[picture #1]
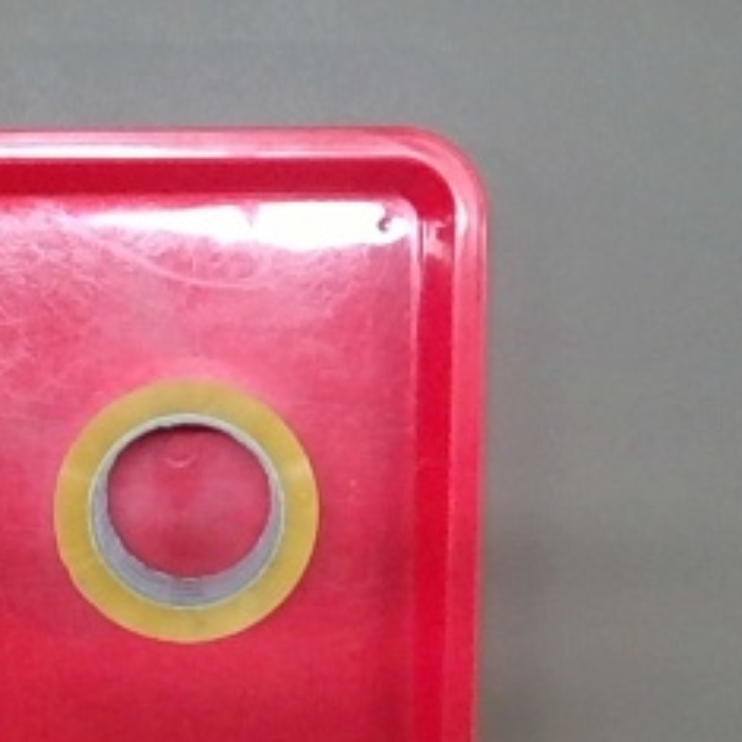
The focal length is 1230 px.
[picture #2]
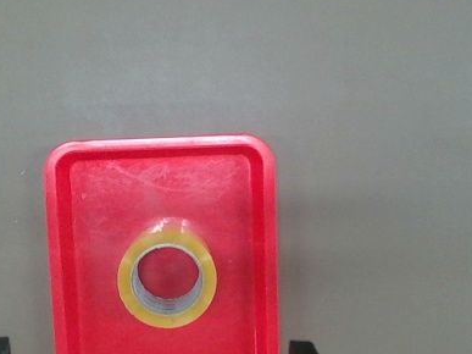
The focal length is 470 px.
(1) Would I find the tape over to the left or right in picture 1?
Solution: Left.
